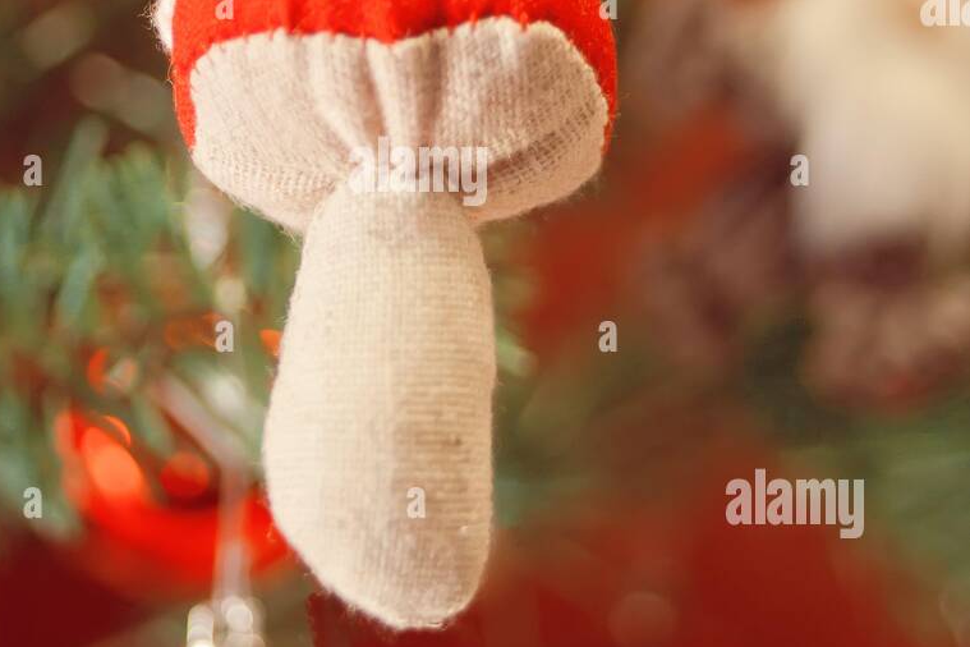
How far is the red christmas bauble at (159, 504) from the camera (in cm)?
42.0
